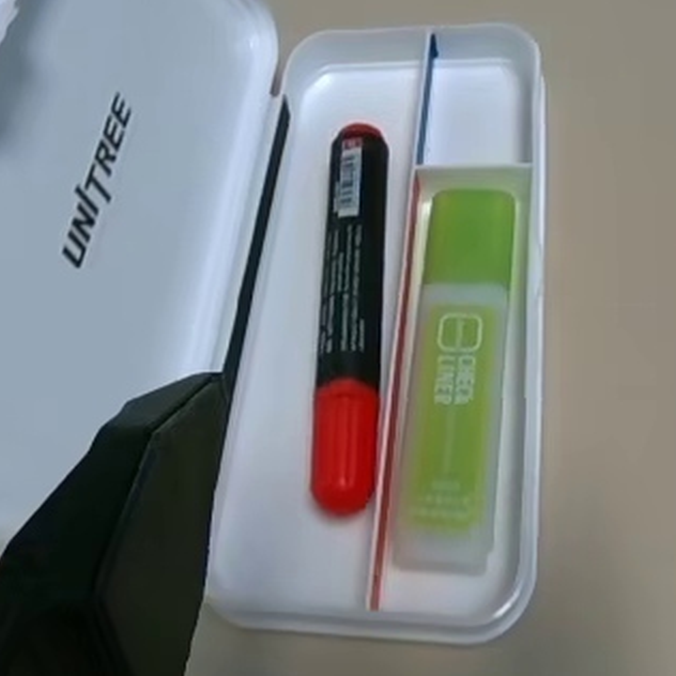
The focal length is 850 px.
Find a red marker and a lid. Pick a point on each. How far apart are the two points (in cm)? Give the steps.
Red marker: at (360, 159), depth ≈ 25.2 cm
Lid: at (54, 272), depth ≈ 19.2 cm
Difference in the image plane ≈ 7.8 cm
Depth difference = 25.2 - 19.2 = 6.0 cm
Total distance = √(difference in the image plane² + depth difference²) = √(7.8² + 6.0²) = 9.8 cm
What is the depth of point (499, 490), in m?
0.21
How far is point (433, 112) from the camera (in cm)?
27.8
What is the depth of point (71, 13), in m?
0.20
